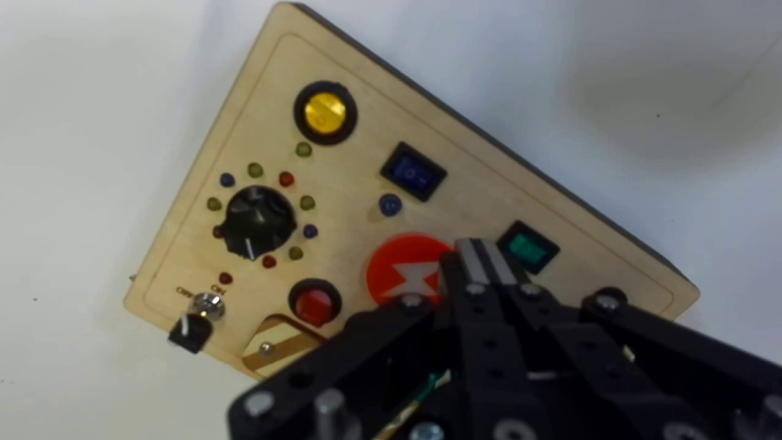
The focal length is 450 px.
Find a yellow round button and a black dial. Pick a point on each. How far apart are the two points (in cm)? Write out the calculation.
Yellow round button: at (325, 113), depth ≈ 15.6 cm
Black dial: at (259, 220), depth ≈ 16.3 cm
Offset across the image ≈ 4.5 cm
Depth offset = 16.3 - 15.6 = 0.7 cm
Distance = √(offset across the image² + depth offset²) = √(4.5² + 0.7²) = 4.6 cm
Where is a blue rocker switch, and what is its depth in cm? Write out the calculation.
Position in the image: (415, 172)
Edges: (390, 156), (436, 188)
Apparent span = √((436 - 390)² + (188 - 156)²) = 56 px
Physical span ≈ 2.1 cm
Depth = focal length · physical span / apparent span = 450 · 2.1 / 56 = 16.9 cm
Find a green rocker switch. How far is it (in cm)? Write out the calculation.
Position in the image: (527, 247)
Edges: (506, 232), (548, 262)
Apparent span = √((548 - 506)² + (262 - 232)²) = 52 px
Physical span ≈ 2.0 cm
Depth = focal length · physical span / apparent span = 450 · 2.0 / 52 = 17.3 cm
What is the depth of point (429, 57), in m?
0.174
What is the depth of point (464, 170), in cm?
16.3
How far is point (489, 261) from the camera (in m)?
0.151
